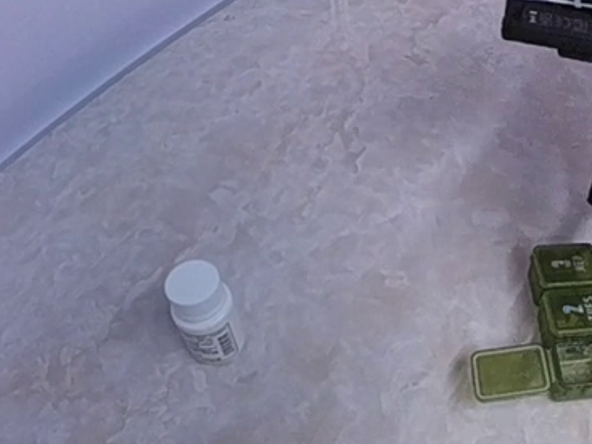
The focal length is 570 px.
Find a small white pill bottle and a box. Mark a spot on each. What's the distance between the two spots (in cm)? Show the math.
Small white pill bottle: pixel (198, 295), depth ≈ 27.8 cm
Box: pixel (587, 367), depth ≈ 23.6 cm
Difference in the image plane ≈ 19.7 cm
Depth difference = 27.8 − 23.6 = 4.2 cm
Straight-line distance = √(difference in the image plane² + depth difference²) = √(19.7² + 4.2²) = 20.1 cm
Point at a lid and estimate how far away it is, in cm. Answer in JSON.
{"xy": [509, 372], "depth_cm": 25.3}
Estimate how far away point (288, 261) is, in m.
0.353
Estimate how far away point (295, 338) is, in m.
0.316
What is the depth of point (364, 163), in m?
0.392
